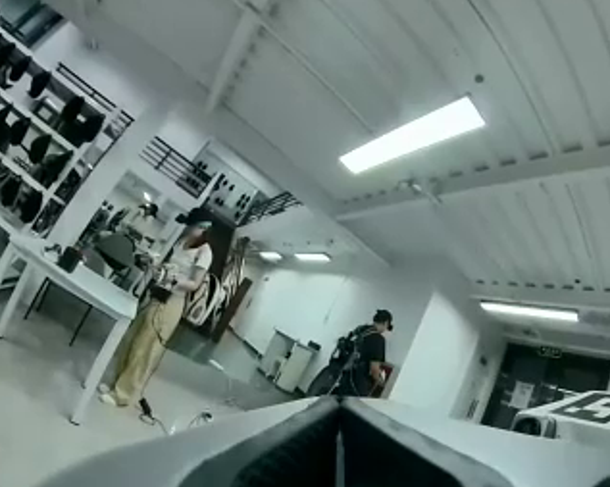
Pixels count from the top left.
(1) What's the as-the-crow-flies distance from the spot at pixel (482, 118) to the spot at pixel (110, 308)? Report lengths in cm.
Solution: 223.6
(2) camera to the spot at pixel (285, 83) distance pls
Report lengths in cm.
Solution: 251.0
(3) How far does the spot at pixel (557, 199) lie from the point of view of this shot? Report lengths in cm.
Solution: 185.2
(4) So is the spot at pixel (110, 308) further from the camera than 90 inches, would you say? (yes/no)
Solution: no
